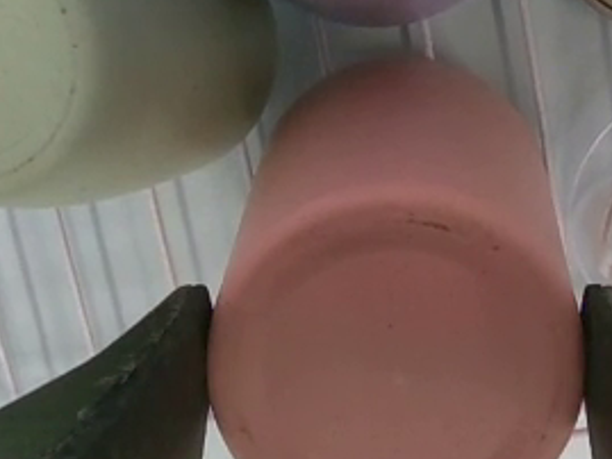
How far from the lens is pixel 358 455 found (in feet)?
0.470

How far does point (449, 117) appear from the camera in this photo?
0.546ft

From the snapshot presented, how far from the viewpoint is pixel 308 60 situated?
276mm

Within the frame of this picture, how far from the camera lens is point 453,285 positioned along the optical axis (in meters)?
0.134

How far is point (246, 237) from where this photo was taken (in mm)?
148

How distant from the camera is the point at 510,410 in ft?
0.450

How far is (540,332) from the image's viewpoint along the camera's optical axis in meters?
0.134

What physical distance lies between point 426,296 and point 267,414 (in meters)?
0.032

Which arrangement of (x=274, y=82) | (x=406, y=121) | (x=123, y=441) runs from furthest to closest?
(x=274, y=82) > (x=406, y=121) > (x=123, y=441)

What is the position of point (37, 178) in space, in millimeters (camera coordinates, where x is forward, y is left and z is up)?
(170, 49, 10)

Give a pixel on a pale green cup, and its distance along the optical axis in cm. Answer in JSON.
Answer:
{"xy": [21, 46], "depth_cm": 16.0}

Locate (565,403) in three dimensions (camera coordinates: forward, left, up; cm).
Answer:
(13.6, -4.1, -2.7)

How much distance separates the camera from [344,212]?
135 mm

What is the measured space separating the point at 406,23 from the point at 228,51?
66 mm

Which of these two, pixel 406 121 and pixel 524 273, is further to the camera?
pixel 406 121

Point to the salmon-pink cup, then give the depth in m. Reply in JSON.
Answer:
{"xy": [394, 219], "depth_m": 0.134}

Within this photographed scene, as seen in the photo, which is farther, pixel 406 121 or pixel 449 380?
pixel 406 121

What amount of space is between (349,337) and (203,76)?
0.087 meters

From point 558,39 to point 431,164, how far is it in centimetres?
14.3
